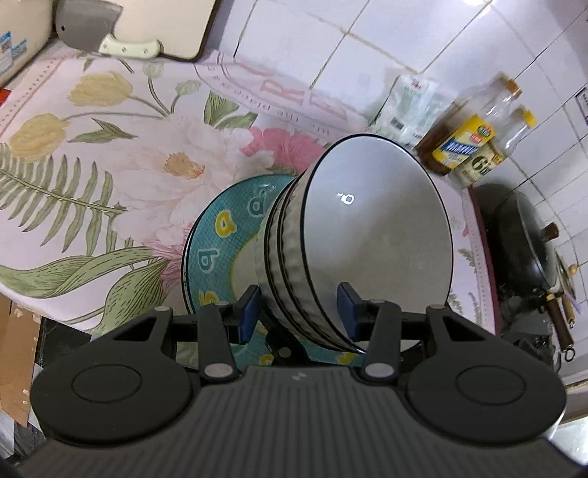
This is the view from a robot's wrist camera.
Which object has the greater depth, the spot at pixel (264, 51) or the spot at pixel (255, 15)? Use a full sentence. Out of the spot at pixel (264, 51) and the spot at pixel (255, 15), the one further from the camera is the spot at pixel (264, 51).
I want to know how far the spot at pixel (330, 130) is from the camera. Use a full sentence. The spot at pixel (330, 130) sits 41.9 cm from the camera.
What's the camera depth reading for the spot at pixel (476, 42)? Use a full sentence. The spot at pixel (476, 42) is at a depth of 30.7 cm.
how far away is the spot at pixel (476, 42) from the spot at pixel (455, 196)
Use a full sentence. The segment joining the spot at pixel (455, 196) and the spot at pixel (476, 42) has a length of 32.7 cm.
